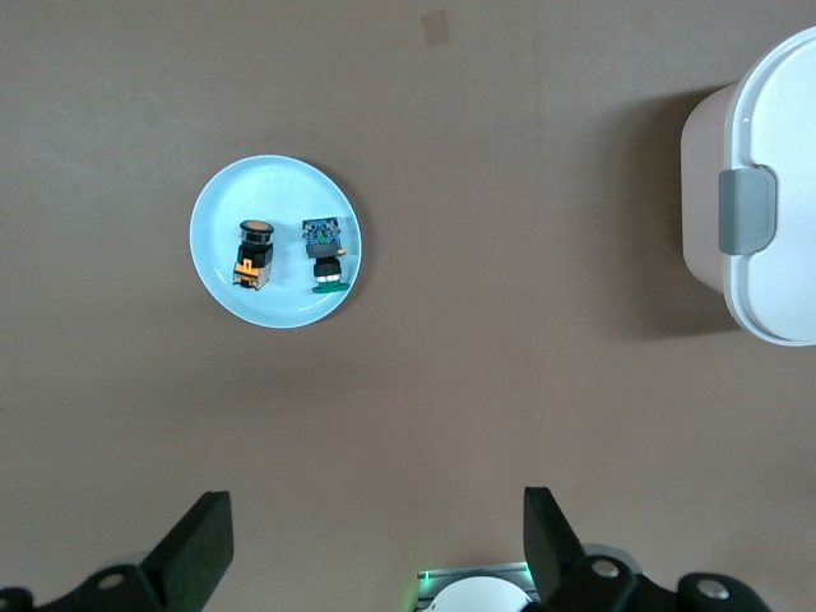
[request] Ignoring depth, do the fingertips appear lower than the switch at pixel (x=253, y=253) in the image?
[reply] Yes.
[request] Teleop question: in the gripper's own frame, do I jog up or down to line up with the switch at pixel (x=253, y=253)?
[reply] Up.
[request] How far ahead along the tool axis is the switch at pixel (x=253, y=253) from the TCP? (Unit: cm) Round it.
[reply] Around 36 cm.
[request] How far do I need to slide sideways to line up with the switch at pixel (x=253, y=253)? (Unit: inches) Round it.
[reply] Left 6 in.
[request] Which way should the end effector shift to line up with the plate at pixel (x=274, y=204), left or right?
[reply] Left.
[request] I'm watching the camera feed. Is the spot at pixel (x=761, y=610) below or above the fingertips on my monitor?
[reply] Below.
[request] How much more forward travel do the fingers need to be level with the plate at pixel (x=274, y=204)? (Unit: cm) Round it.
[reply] Around 38 cm.
